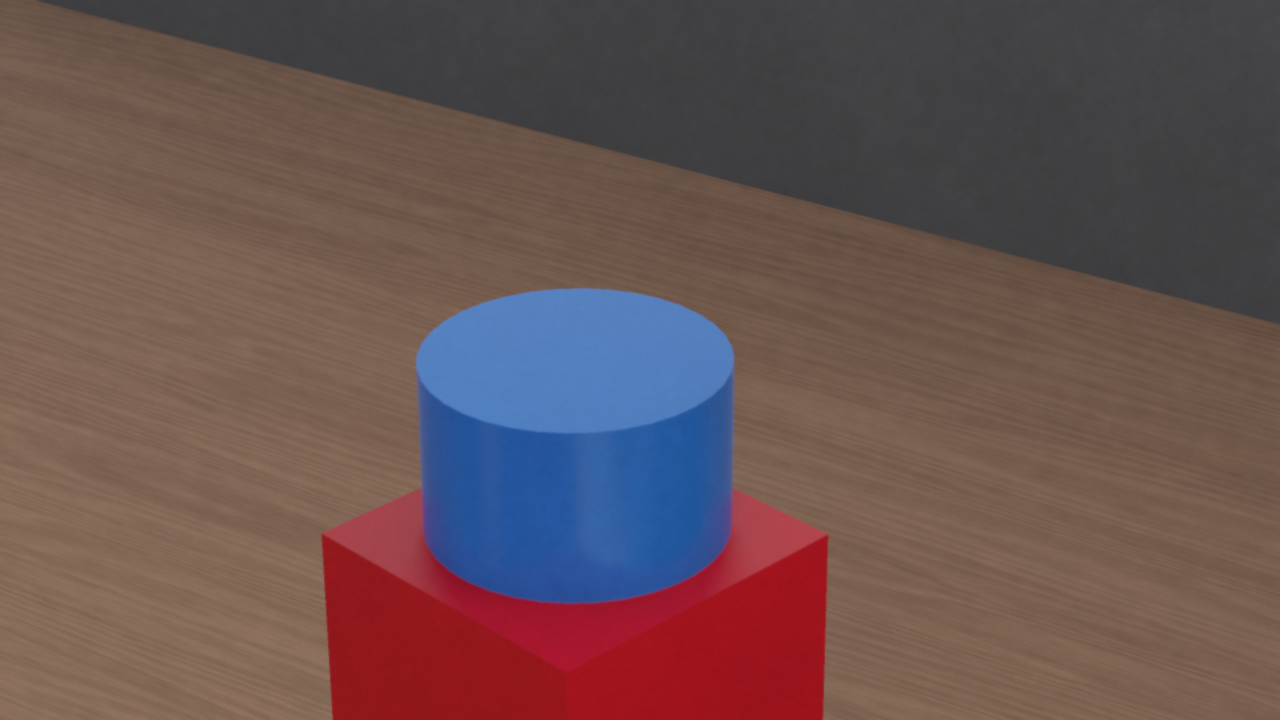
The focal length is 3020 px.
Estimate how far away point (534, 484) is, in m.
0.373
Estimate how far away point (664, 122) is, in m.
0.995
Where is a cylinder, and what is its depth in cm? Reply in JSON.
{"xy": [576, 444], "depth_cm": 37.0}
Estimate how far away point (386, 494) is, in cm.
80.6
